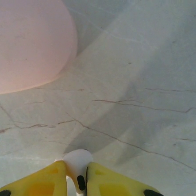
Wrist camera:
Find the gripper-frame vertical offset from the pointing axis to the pink pebble-shaped case at <8, 44>.
Up by 6.4 cm.
How far left/right must the TCP travel to sit in line with the pink pebble-shaped case at <8, 44>?
Left by 2.8 cm.
How far away does the pink pebble-shaped case at <8, 44> sit from the point where this was shot?
7.0 cm.
